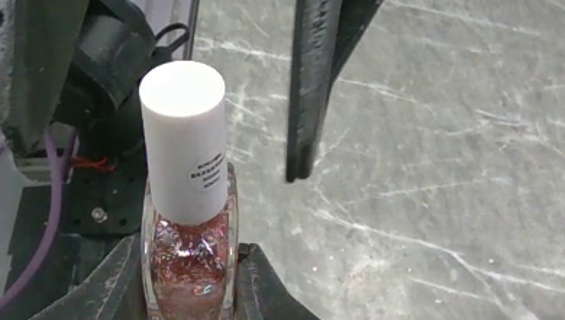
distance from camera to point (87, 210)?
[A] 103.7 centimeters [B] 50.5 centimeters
[B] 50.5 centimeters
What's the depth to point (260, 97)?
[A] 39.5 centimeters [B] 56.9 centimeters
[B] 56.9 centimeters
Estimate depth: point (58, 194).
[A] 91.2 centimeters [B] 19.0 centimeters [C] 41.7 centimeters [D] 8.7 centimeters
[C] 41.7 centimeters
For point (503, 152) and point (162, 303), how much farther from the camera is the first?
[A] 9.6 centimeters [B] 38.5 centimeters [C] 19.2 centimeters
[B] 38.5 centimeters
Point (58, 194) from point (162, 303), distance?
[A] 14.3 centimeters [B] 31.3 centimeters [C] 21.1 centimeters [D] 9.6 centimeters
[B] 31.3 centimeters
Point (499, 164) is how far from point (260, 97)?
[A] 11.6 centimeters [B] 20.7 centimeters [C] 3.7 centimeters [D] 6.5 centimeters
[B] 20.7 centimeters
